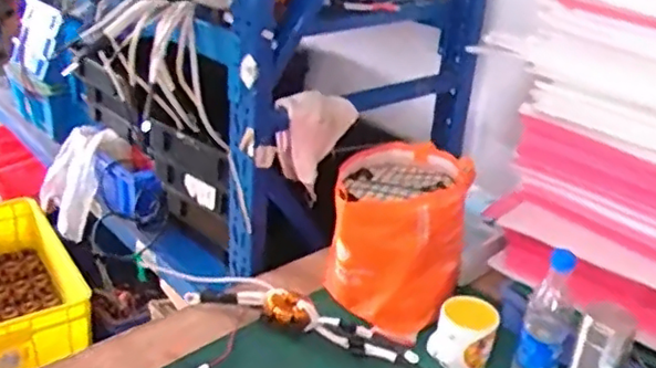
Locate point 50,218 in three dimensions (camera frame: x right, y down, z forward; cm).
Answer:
(-79.4, 9.8, 191.6)

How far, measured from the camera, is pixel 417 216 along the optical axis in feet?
3.35

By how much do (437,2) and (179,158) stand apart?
65.1 centimetres

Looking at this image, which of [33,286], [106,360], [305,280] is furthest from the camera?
[33,286]

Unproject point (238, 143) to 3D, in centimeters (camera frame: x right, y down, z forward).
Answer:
(-15.3, -7.0, 115.5)

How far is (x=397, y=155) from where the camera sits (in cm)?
118.0

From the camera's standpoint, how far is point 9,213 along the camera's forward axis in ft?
6.31

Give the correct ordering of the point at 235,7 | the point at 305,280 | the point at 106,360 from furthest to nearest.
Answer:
the point at 305,280
the point at 235,7
the point at 106,360

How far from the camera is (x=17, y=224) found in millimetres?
1952

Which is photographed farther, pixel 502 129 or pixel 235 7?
pixel 502 129

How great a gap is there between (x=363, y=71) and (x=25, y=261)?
117.5 cm

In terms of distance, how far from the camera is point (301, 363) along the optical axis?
1.01m

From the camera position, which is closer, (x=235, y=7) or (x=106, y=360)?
(x=106, y=360)

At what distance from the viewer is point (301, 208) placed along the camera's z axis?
1404 millimetres

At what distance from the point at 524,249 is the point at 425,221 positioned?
23.2 cm

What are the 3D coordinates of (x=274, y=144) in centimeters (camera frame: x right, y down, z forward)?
(-9.4, -7.0, 119.8)

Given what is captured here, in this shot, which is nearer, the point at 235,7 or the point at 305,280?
the point at 235,7

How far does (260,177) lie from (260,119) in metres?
0.10

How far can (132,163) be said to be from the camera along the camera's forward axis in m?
1.61

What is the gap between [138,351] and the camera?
1.01 meters

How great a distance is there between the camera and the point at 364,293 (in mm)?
1084

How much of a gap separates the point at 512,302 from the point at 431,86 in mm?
509

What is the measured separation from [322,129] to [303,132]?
4.0cm
